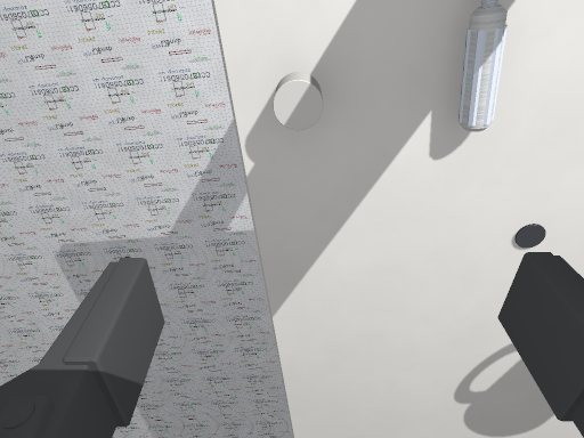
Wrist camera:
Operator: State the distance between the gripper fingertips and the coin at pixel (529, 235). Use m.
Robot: 0.259 meters
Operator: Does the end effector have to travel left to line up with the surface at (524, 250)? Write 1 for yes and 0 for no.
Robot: 0
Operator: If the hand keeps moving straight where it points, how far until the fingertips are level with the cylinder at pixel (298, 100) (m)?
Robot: 0.151 meters
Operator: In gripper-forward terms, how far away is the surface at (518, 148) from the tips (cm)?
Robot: 16.8 centimeters
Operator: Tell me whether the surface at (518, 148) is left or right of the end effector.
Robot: right
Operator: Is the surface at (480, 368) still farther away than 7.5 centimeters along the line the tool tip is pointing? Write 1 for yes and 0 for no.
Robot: 1
